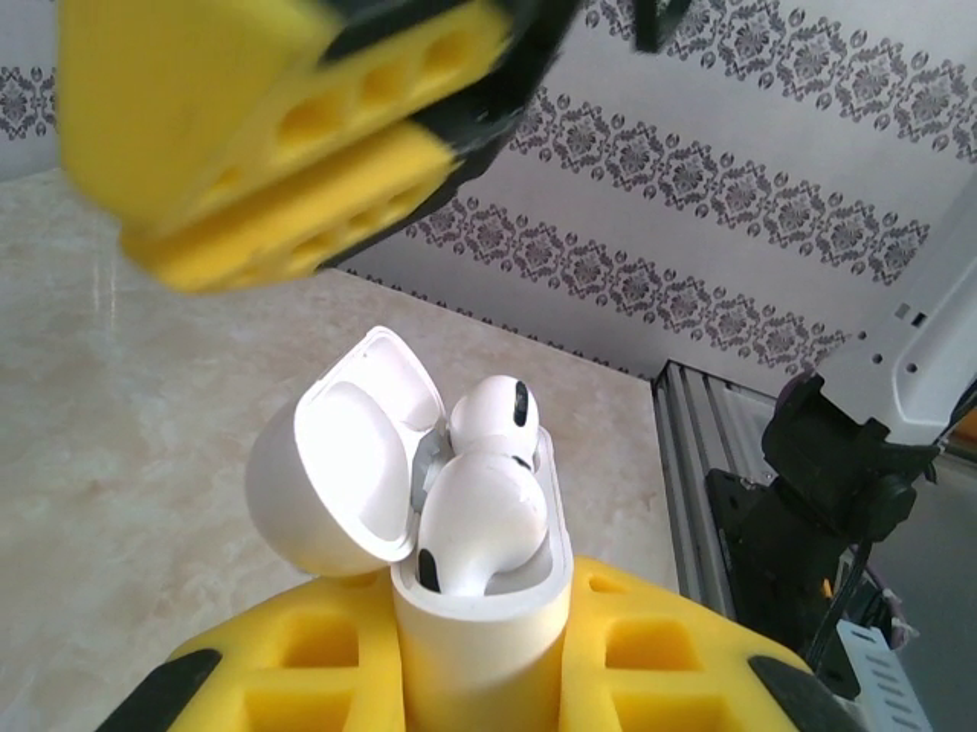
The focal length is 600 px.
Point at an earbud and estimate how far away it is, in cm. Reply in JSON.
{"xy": [483, 517], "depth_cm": 6.8}
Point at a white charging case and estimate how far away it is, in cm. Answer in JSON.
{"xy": [327, 481], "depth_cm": 6.3}
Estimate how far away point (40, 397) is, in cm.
38.0
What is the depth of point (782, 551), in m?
0.41
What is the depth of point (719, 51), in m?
0.57
